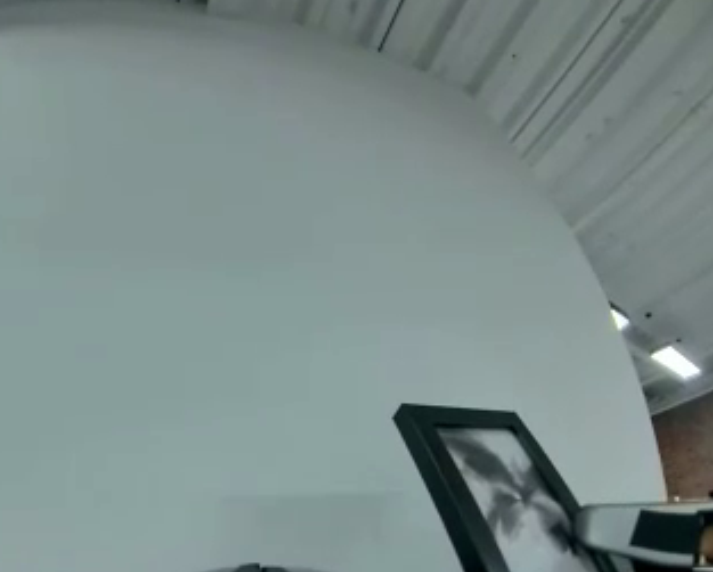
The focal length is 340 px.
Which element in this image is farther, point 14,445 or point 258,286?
point 258,286

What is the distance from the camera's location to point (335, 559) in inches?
7.93

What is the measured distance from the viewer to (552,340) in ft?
1.77

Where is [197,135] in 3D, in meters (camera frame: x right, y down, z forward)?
(-0.208, -0.223, 0.460)

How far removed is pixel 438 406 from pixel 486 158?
2.881ft

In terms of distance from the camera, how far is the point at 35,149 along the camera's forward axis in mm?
330

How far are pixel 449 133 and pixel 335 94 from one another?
317mm

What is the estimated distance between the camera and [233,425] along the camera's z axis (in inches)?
9.07

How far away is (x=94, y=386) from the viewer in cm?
19.7

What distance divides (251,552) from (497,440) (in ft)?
0.60

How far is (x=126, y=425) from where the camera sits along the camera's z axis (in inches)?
7.54

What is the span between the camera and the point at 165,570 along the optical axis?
14.2 centimetres

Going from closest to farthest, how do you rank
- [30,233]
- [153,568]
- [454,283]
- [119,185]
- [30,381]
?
[153,568] → [30,381] → [30,233] → [119,185] → [454,283]

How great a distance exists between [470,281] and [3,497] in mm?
567

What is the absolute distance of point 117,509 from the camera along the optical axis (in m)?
0.15

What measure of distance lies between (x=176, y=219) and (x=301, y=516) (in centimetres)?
31.3

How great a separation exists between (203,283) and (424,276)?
0.903 ft

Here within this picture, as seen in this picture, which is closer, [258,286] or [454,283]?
[258,286]

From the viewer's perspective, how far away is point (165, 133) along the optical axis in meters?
0.44

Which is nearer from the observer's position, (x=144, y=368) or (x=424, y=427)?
(x=424, y=427)

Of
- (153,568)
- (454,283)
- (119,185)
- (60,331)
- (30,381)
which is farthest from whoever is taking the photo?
(454,283)

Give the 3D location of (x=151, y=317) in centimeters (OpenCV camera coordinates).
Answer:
(-16.9, 1.9, 25.6)

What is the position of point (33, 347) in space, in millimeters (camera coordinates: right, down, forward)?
(-247, 31, 191)
